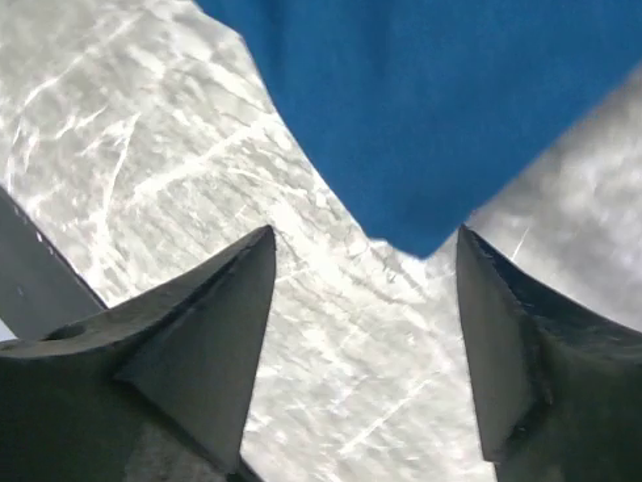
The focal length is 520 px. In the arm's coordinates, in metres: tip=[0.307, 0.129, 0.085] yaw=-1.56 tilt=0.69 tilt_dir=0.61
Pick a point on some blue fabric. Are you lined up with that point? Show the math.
Blue fabric: at (433, 15)
Going straight down, the gripper lands at: (413, 197)
Error right in the image ≈ 0.007 m
Error up in the image ≈ 0.061 m
Image right, in the arm's axes = (cos(yaw), sin(yaw)) = (cos(-1.56), sin(-1.56)) = (0.011, -1.000)
Image up, in the arm's axes = (-sin(yaw), cos(yaw)) = (1.000, 0.011)
Move = error right × image right + error up × image up = 0.007 × (0.011, -1.000) + 0.061 × (1.000, 0.011) = (0.061, -0.006) m
New position = tip + move = (0.307, 0.129) + (0.061, -0.006) = (0.368, 0.123) m
Distance to move = √(0.061² + (-0.006)²) = 0.061 m
Lined up (within 0.02 m)? 0.061 ≥ 0.02, so no
